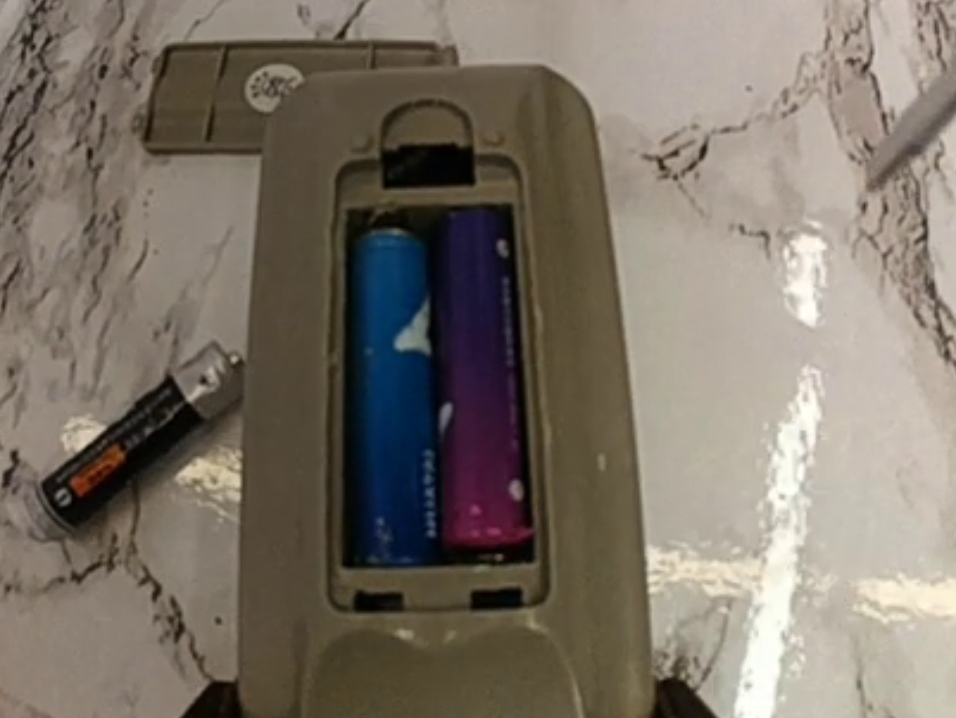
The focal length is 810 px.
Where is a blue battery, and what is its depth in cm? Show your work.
Position in the image: (391, 395)
Endpoints: (393, 229), (393, 564)
Size in pixels = 564 - 229 = 335 px
Real size ≈ 4.1 cm
Depth = focal length × real size / size in pixels = 810 × 4.1 / 335 = 9.9 cm
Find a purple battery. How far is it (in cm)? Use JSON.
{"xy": [486, 500], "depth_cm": 8.7}
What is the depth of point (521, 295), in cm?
9.7
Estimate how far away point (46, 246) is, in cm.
13.8
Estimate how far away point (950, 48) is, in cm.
14.9
